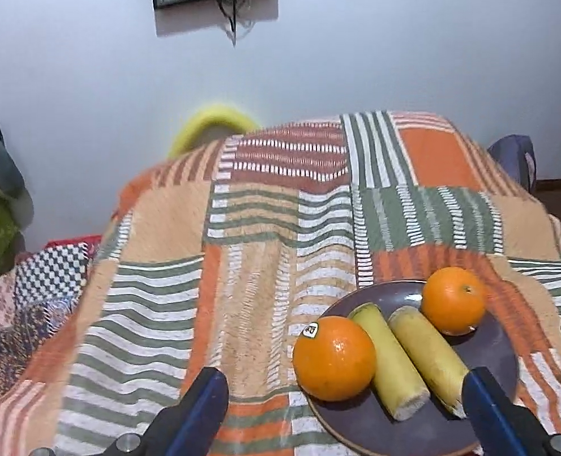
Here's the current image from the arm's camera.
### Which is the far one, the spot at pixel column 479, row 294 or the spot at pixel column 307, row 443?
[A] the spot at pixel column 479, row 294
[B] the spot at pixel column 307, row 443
[A]

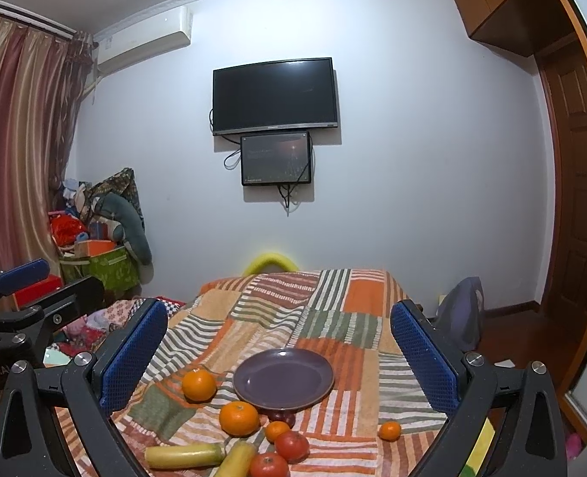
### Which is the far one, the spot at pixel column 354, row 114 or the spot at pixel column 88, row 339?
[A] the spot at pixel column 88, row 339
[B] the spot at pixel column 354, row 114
[B]

